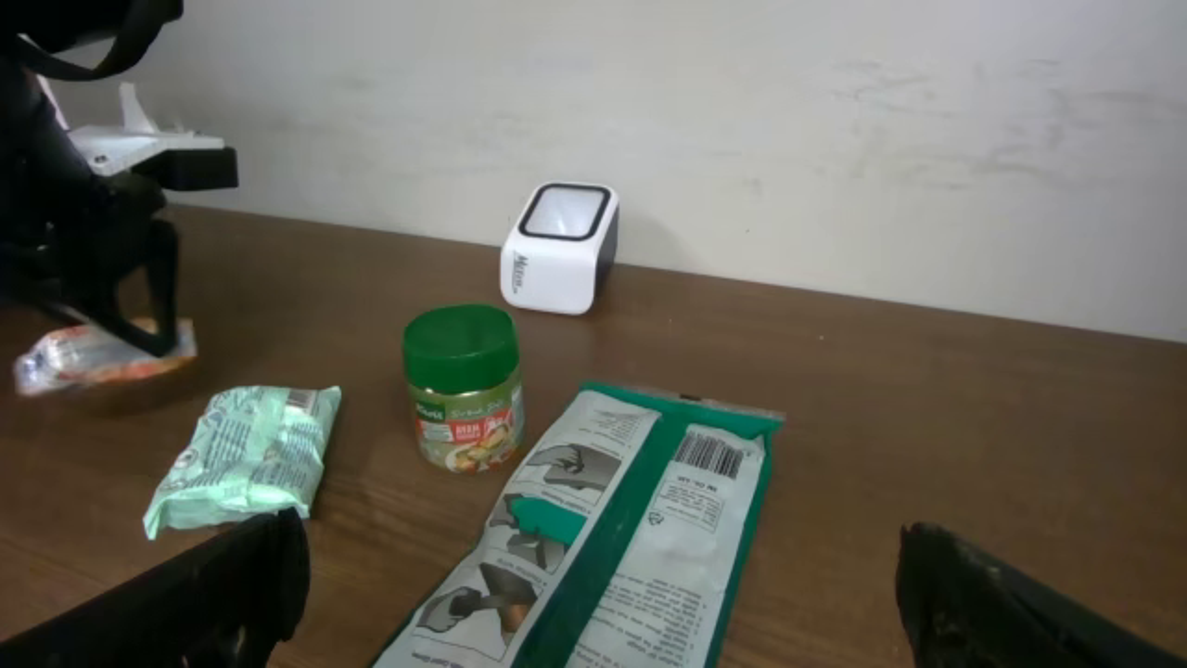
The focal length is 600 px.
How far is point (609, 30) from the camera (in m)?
0.56
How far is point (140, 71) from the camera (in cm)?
78.1
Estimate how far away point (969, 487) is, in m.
0.35
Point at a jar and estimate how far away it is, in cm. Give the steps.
Location: (459, 340)
Edge pixels: (456, 307), (473, 471)
Apparent size = √((473 − 456)² + (471 − 307)²) = 165 px
Real size ≈ 9.8 cm
Depth = focal length × real size ÷ apparent size = 600 × 9.8 ÷ 165 = 35.6 cm
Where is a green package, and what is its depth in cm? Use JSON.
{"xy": [590, 585], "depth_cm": 27.6}
